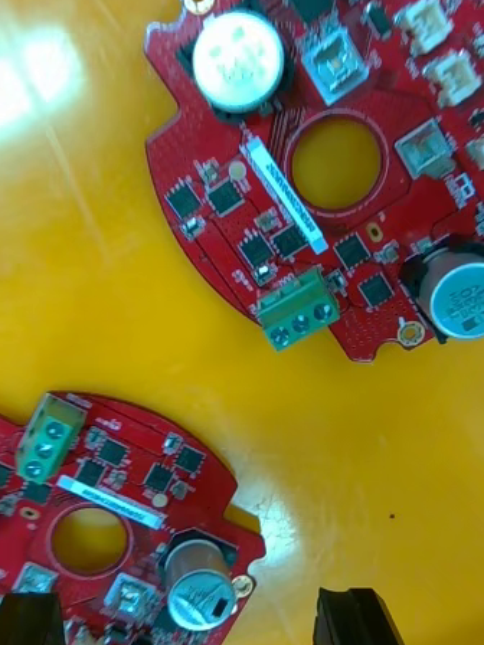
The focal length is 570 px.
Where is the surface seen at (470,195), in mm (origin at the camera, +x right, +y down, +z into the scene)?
(47, -26, 121)

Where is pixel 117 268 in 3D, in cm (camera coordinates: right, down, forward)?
(-2.8, -1.2, 12.8)

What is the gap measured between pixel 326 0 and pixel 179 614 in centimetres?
13.4

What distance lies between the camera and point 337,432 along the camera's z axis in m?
0.146

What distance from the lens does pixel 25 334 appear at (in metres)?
0.130

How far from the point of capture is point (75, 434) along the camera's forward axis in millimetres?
126

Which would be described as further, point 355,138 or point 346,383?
point 346,383

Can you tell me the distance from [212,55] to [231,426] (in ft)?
0.278

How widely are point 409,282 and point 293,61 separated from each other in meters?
0.051

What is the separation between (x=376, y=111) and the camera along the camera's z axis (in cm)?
11.6

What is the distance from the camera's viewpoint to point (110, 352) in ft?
0.438

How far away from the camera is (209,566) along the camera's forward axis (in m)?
0.132

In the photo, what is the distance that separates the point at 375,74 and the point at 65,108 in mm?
63

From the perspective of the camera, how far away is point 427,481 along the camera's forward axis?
0.154 m

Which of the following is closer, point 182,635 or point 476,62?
point 476,62

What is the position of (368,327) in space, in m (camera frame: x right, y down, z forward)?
(0.029, 0.001, 0.133)

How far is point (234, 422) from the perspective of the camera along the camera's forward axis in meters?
0.142

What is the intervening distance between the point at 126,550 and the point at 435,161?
118mm

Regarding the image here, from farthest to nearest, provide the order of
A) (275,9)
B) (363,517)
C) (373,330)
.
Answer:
1. (363,517)
2. (373,330)
3. (275,9)

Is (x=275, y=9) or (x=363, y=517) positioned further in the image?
(x=363, y=517)

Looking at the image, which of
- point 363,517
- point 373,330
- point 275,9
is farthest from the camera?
point 363,517

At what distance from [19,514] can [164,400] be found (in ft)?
0.152

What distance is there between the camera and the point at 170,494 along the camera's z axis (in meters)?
0.142
